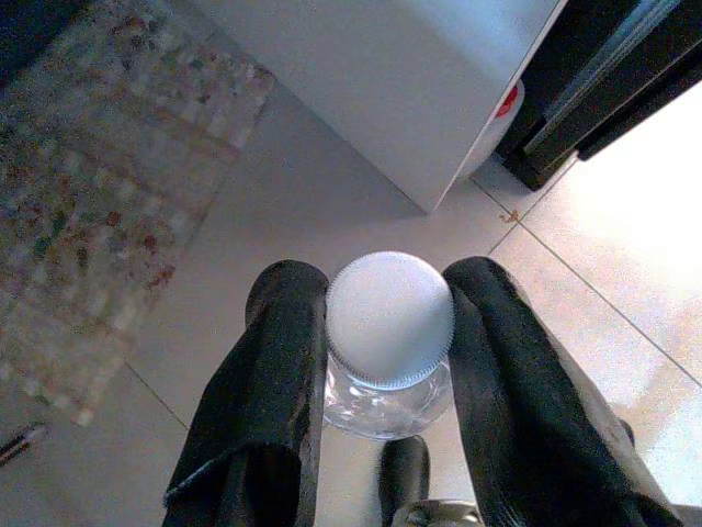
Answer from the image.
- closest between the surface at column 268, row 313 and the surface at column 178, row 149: surface at column 268, row 313
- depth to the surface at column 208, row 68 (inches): 28.9
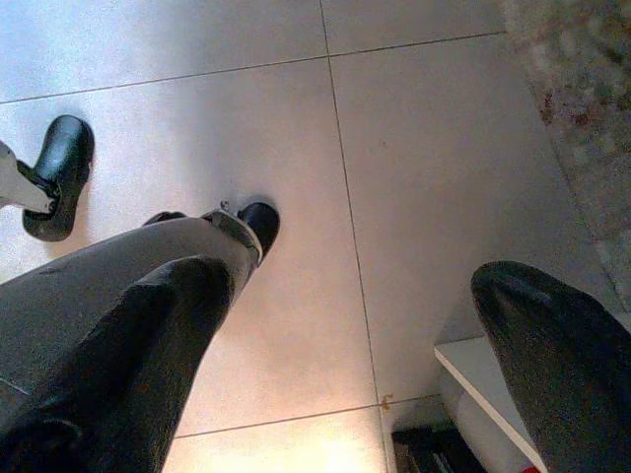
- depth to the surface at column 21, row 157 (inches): 23.6
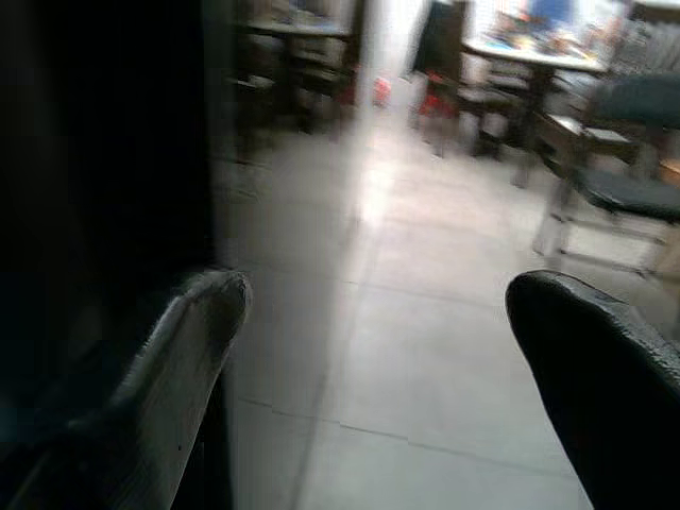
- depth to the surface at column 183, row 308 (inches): 2.8
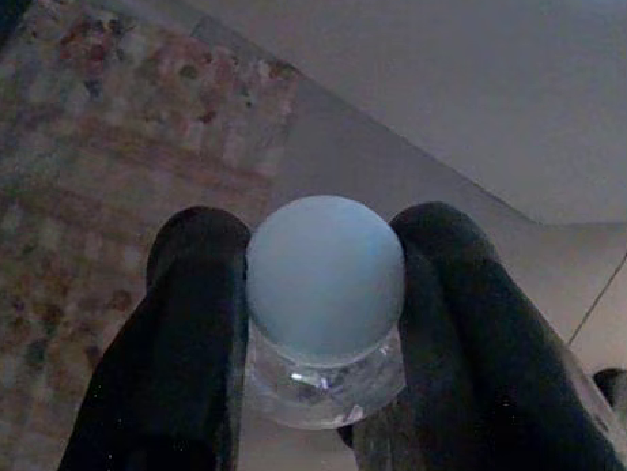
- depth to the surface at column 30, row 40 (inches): 25.8
